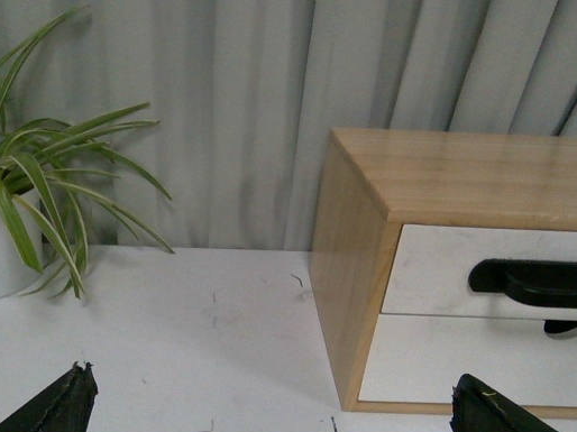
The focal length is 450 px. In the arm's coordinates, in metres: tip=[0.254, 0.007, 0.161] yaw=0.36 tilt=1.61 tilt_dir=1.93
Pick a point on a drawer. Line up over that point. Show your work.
Drawer: pixel (437, 257)
Spot straight below the gripper: below the picture
Offset right in the picture ~ 0.154 m
Offset up in the picture ~ 0.226 m
Picture right, in the arm's axes = (cos(yaw), sin(yaw)) = (cos(0.36), sin(0.36)) = (0.936, 0.352)
Picture up, in the arm's axes = (-sin(yaw), cos(yaw)) = (-0.352, 0.936)
Move = offset right * picture right + offset up * picture up = 0.154 * (0.936, 0.352) + 0.226 * (-0.352, 0.936) = (0.065, 0.266) m
Goal = tip + move = (0.254, 0.007) + (0.065, 0.266) = (0.319, 0.273) m
Distance to move = sqrt(0.065**2 + 0.266**2) = 0.274 m
Lined up already (within 0.02 m)? 0.274 >= 0.02, so no
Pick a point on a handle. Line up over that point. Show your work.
Handle: pixel (537, 283)
Spot straight below the gripper: below the picture
Offset right in the picture ~ 0.224 m
Offset up in the picture ~ 0.209 m
Picture right, in the arm's axes = (cos(yaw), sin(yaw)) = (cos(0.36), sin(0.36)) = (0.936, 0.352)
Picture up, in the arm's axes = (-sin(yaw), cos(yaw)) = (-0.352, 0.936)
Move = offset right * picture right + offset up * picture up = 0.224 * (0.936, 0.352) + 0.209 * (-0.352, 0.936) = (0.136, 0.274) m
Goal = tip + move = (0.254, 0.007) + (0.136, 0.274) = (0.390, 0.281) m
Distance to move = sqrt(0.136**2 + 0.274**2) = 0.306 m
Lined up already (within 0.02 m)? 0.306 >= 0.02, so no
